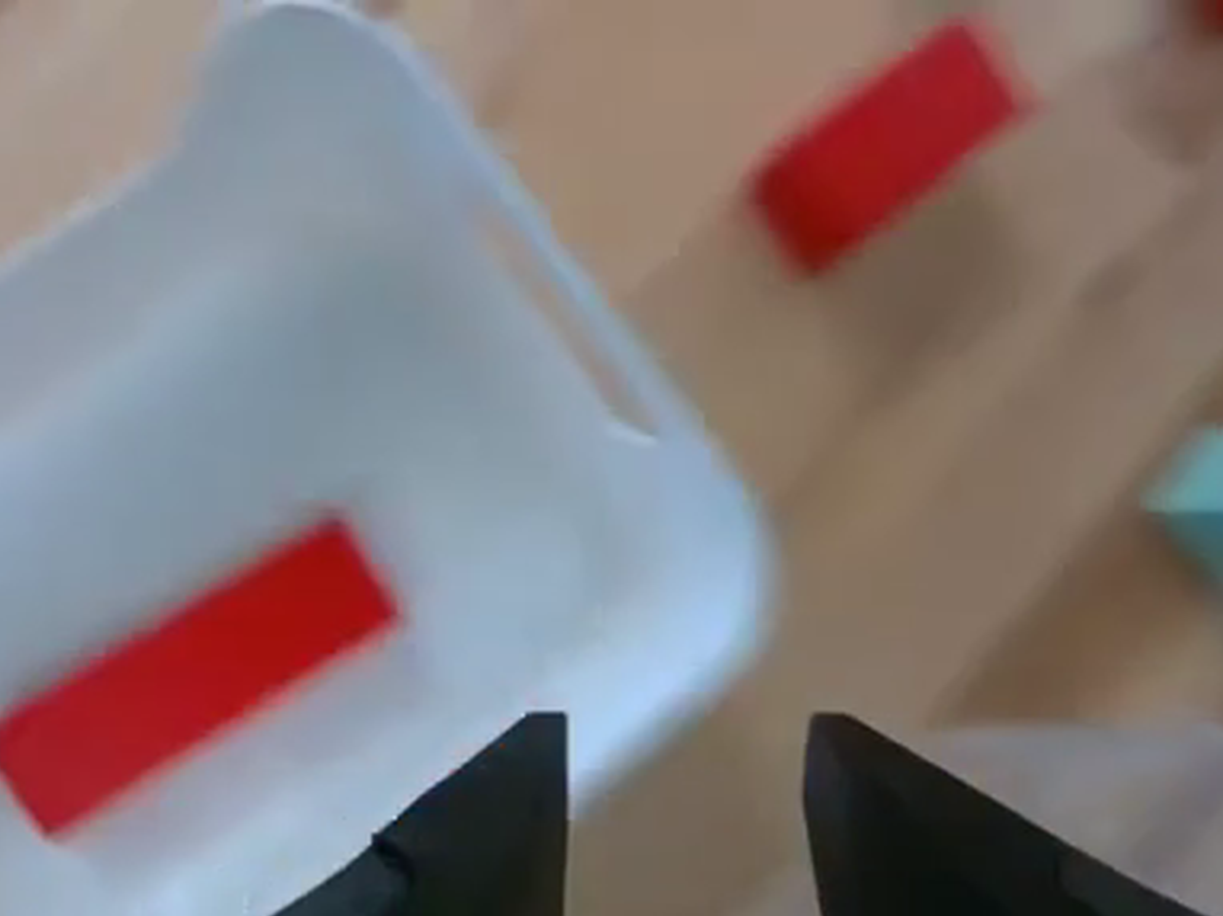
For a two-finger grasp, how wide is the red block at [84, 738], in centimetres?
3.0 centimetres.
